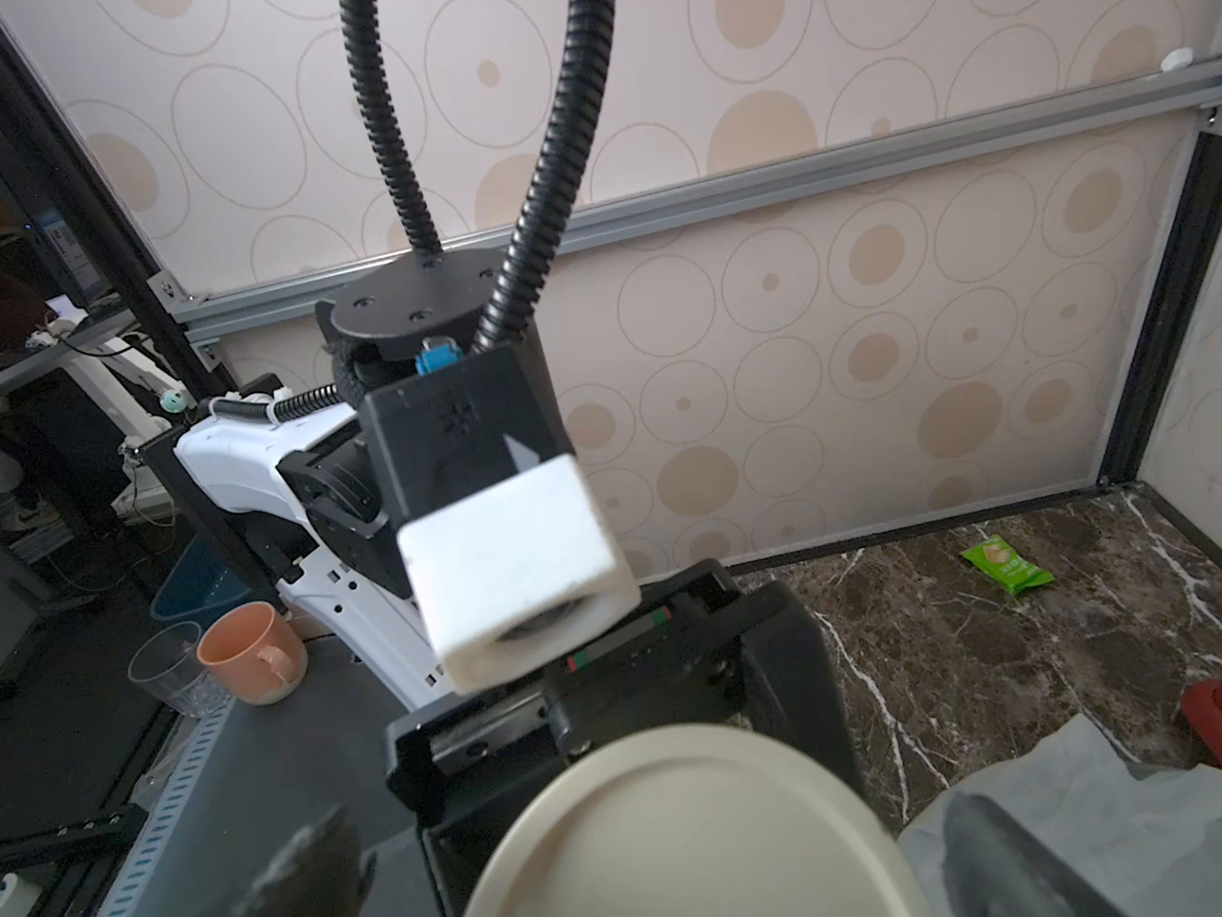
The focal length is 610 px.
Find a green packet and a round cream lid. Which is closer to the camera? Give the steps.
Green packet: pixel (993, 556), depth ≈ 70.8 cm
Round cream lid: pixel (698, 891), depth ≈ 9.4 cm
Compare the depths: 9.4 < 70.8
Closer to the camera: round cream lid
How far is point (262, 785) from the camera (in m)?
0.68
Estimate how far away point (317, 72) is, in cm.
49.6
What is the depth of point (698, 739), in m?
0.10
